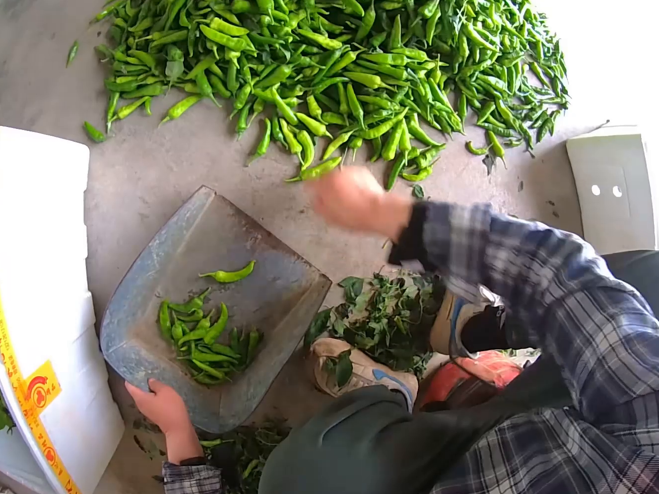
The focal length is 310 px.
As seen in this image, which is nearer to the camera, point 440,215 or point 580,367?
point 580,367

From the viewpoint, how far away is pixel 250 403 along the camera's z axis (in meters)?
0.427

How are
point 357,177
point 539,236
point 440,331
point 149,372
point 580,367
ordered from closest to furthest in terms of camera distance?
point 580,367, point 539,236, point 357,177, point 149,372, point 440,331

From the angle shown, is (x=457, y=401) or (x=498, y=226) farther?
(x=457, y=401)

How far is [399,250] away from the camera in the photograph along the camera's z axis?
37.4 centimetres

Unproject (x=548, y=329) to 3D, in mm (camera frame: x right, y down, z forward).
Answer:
(194, 69, 212)

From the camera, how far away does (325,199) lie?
0.382 m

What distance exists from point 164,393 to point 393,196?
0.409 meters

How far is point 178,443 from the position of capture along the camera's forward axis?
0.312 metres

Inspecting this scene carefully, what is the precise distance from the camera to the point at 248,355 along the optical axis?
19.87 inches

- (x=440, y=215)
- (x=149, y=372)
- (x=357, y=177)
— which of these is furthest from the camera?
(x=149, y=372)

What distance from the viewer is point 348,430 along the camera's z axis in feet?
0.635

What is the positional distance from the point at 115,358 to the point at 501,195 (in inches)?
30.92

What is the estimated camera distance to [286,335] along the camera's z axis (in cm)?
48.2

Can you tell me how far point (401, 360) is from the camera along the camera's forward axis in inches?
21.45

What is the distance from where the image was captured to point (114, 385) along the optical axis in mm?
478

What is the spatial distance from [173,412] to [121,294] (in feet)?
0.640

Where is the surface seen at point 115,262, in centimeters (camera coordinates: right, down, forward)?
(-39.9, 1.9, 46.5)

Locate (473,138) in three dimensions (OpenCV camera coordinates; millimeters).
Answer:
(286, -225, 538)

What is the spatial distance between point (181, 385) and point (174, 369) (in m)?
0.042

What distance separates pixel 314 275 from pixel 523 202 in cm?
49.0

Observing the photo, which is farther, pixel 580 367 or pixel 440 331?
pixel 440 331

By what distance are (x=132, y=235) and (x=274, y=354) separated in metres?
0.329
